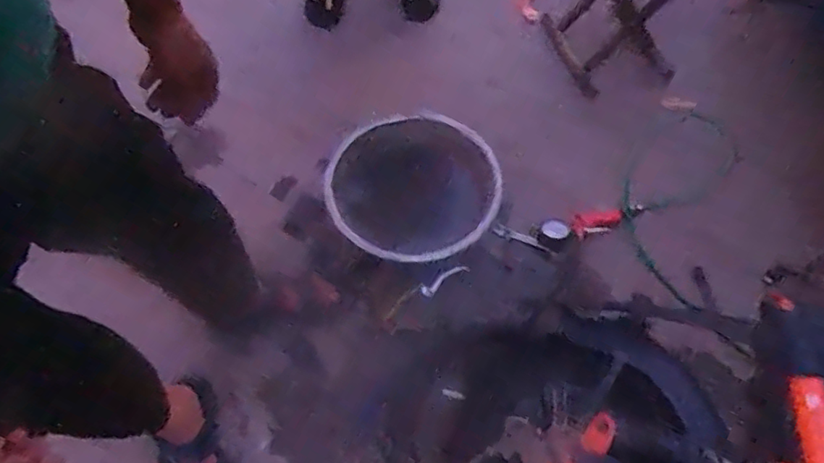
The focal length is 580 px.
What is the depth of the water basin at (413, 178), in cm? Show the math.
Edges: (322, 186), (502, 186)
Actual size ≈ 41.2 cm
Size in the image = 502 − 322 = 180 px
Depth = focal length × actual size ÷ size in the image = 580 × 41.2 ÷ 180 = 132.8 cm
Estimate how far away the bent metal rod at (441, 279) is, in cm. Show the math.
Edges: (421, 294), (467, 266)
Actual size ≈ 11.6 cm
Size in the image = √((467 − 421)² + (294 − 266)²) = 54 px
Depth = focal length × actual size ÷ size in the image = 580 × 11.6 ÷ 54 = 124.6 cm
